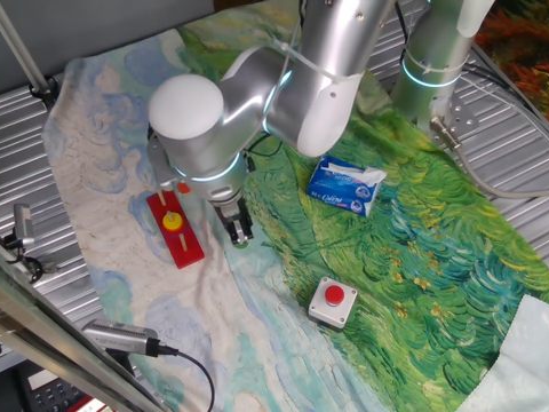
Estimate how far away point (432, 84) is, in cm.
108.0
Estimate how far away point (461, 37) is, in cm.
97.0
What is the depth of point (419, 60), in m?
1.046
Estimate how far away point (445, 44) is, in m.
0.987
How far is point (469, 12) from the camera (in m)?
0.899
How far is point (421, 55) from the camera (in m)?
1.034
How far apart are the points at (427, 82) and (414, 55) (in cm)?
6.5
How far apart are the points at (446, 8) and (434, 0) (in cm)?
2.7
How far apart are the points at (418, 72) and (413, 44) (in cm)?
6.0
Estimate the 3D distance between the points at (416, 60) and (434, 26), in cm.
8.8
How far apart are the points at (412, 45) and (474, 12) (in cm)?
16.4
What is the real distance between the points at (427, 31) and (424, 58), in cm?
5.8
